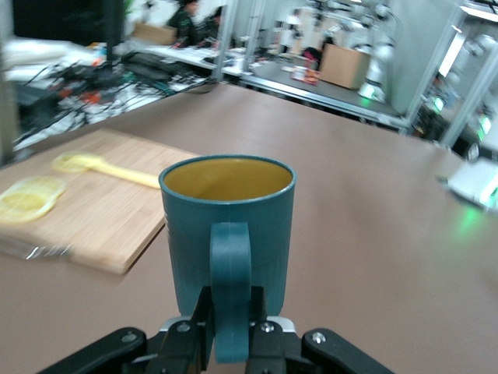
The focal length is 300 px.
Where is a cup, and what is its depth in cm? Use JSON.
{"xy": [227, 202], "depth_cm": 14.2}
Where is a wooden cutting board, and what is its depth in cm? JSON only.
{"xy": [110, 216], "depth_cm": 38.2}
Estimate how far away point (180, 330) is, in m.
0.115
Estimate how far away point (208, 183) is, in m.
0.205
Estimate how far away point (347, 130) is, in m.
1.222
